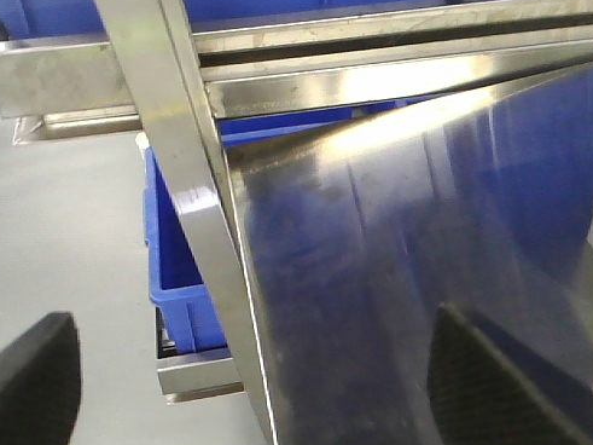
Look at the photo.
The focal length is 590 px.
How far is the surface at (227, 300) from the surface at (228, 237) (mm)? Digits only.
119
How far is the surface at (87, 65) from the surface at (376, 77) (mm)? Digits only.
271
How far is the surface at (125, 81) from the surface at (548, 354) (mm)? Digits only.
387
